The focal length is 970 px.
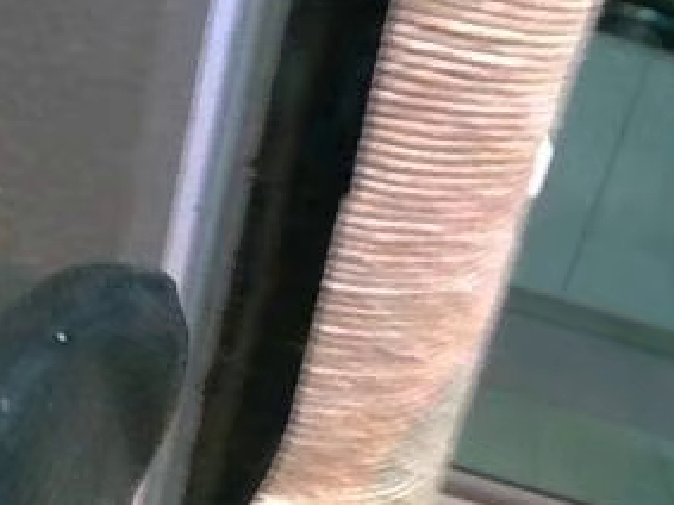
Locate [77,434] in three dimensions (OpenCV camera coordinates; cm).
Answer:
(-2.0, 1.4, 7.6)

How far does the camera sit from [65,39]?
4.32 inches

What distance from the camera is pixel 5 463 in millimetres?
68

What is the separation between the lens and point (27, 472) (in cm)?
6.9

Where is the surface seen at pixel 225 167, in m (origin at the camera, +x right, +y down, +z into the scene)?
(-0.014, -0.011, 0.121)

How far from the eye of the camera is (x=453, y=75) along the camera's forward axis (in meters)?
0.116

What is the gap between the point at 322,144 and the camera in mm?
119

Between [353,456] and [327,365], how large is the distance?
13 millimetres

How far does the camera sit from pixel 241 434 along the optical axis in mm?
131

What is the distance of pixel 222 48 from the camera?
0.115m

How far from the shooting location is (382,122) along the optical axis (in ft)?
0.391

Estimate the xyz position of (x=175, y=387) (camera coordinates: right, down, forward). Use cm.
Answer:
(-1.6, 1.4, 10.1)

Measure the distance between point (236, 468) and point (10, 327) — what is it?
55 millimetres

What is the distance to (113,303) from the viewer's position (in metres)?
0.089
